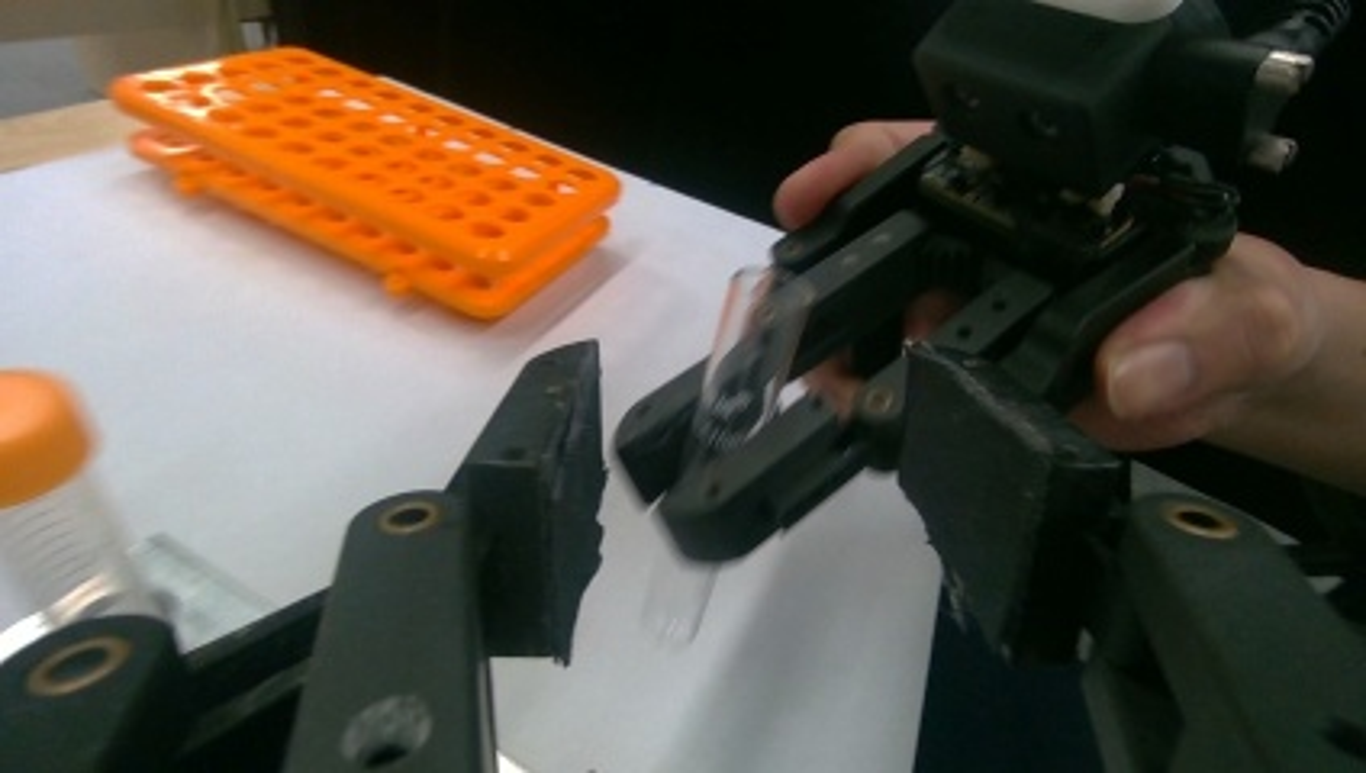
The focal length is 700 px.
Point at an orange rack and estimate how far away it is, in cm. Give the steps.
Location: (452, 201)
Edges: (122, 78), (573, 259)
Apparent size = sqrt((573 - 122)^2 + (259 - 78)^2) = 486 px
True size: about 24.7 cm
Distance from the camera = focal length * true size / apparent size = 700 * 24.7 / 486 = 35.6 cm
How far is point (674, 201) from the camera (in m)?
0.491
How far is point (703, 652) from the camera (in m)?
0.239
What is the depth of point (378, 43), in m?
1.269
